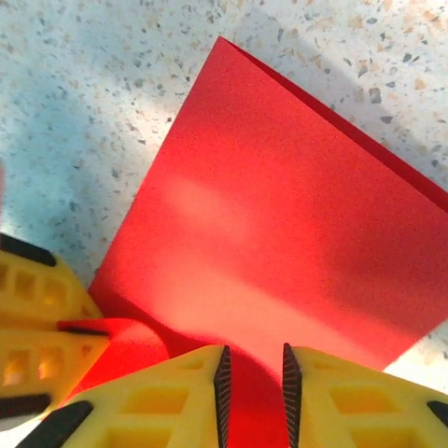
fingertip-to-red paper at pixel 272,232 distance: 44 mm
